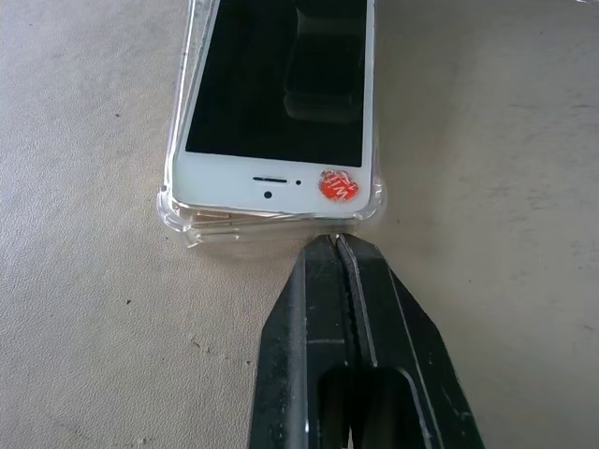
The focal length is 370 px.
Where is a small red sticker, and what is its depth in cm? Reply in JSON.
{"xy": [335, 184], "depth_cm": 10.2}
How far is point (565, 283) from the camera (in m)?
0.099
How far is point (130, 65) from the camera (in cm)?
14.2
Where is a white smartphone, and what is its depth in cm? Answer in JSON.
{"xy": [277, 130], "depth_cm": 10.8}
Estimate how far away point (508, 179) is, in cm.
11.2
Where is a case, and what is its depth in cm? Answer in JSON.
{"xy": [197, 224], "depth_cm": 10.4}
